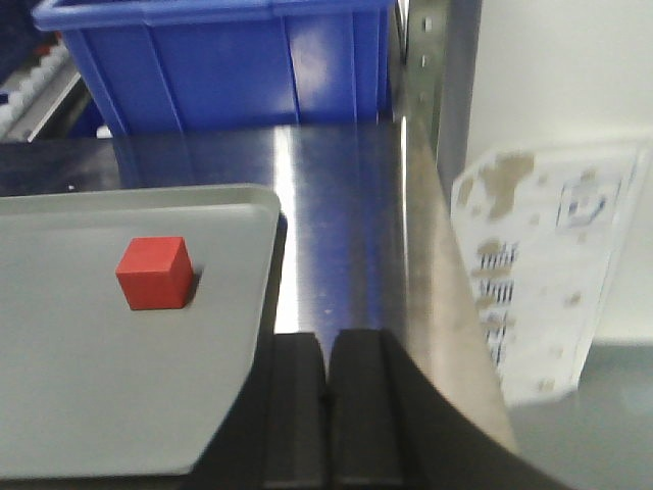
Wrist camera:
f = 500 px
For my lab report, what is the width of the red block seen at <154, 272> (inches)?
2.0 in

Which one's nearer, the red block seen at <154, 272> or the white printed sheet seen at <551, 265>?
the red block

